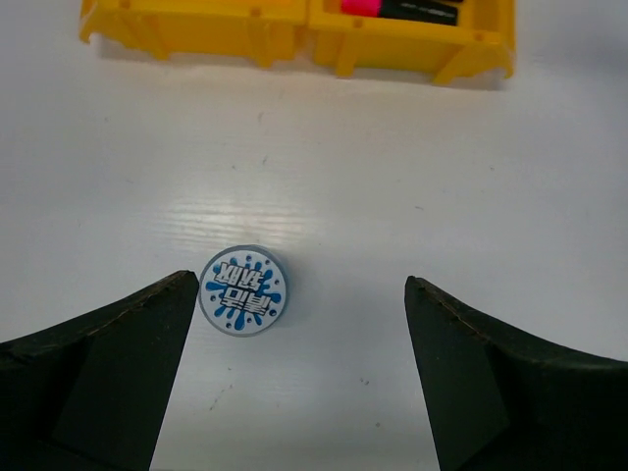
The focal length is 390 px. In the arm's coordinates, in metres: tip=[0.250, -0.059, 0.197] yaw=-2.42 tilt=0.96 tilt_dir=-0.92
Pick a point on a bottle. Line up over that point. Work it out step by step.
Bottle: pixel (242, 290)
Spot straight below the gripper: (288, 273)
Error right in the picture ~ -0.033 m
Error up in the picture ~ -0.011 m
Picture right, in the arm's axes = (cos(yaw), sin(yaw)) = (cos(-2.42), sin(-2.42)) = (-0.751, -0.661)
Picture up, in the arm's axes = (-sin(yaw), cos(yaw)) = (0.661, -0.751)
Move = error right * picture right + error up * picture up = -0.033 * (-0.751, -0.661) + (-0.011) * (0.661, -0.751) = (0.018, 0.030) m
New position = tip + move = (0.250, -0.059) + (0.018, 0.030) = (0.268, -0.029) m
Length of the move = sqrt(0.018**2 + 0.030**2) = 0.035 m
Lined up before the move (within 0.02 m)? 0.035 >= 0.02, so no
